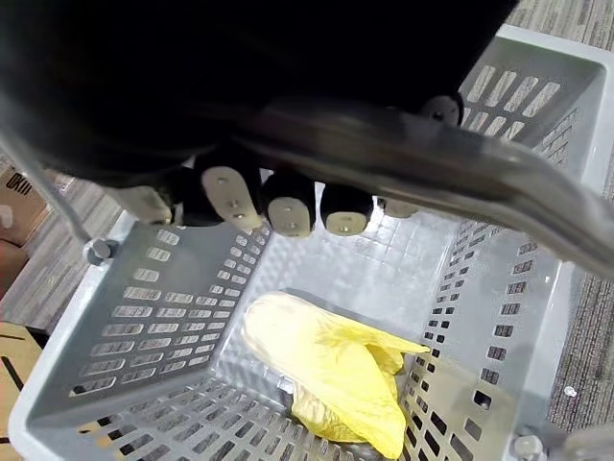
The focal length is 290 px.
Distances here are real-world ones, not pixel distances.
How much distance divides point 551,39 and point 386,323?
0.276 metres

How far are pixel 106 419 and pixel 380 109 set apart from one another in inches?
10.54

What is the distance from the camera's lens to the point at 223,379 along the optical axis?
0.333 metres

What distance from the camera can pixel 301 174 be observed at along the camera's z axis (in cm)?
7.4

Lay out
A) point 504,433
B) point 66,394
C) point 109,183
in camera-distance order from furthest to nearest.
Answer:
point 66,394 → point 504,433 → point 109,183

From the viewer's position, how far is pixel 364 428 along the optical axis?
26.6 cm

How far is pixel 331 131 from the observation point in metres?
0.059

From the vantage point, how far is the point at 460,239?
309mm

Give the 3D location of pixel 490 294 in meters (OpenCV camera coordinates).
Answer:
(0.129, 0.035, 0.194)

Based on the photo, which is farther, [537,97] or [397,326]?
[397,326]

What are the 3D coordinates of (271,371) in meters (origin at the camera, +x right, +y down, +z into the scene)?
(-0.032, 0.147, 0.330)

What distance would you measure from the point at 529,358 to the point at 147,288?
243mm

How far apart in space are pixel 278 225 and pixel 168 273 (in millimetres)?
182

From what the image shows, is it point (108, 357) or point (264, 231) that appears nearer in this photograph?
point (108, 357)

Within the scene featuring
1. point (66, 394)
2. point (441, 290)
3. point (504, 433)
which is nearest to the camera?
point (504, 433)

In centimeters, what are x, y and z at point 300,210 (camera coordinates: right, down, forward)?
(0.0, -0.9, 8.3)

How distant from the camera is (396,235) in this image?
360 mm

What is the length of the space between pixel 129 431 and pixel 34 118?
0.234 m

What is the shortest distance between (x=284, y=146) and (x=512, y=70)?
0.229 metres

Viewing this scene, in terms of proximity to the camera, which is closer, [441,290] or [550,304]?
[550,304]

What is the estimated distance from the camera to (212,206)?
87 millimetres

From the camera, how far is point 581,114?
6.92 inches

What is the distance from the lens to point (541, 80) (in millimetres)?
192
